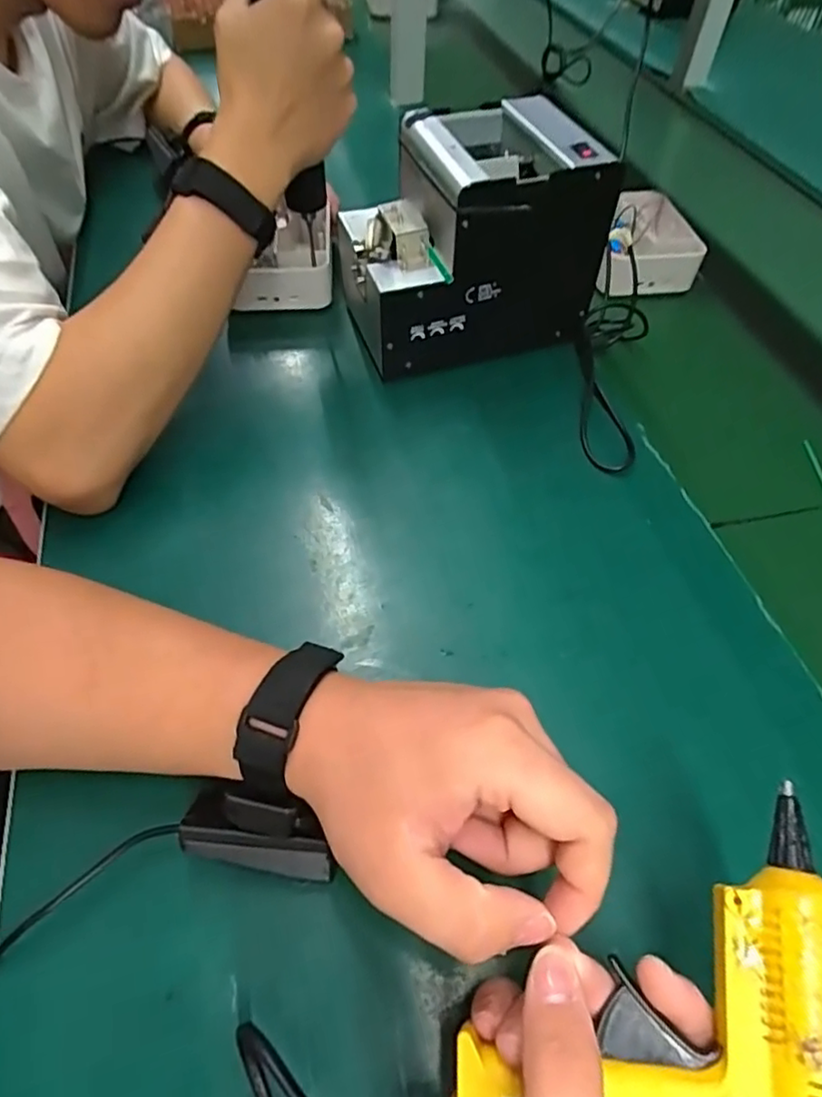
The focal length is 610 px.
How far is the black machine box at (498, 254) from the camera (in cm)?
49.6
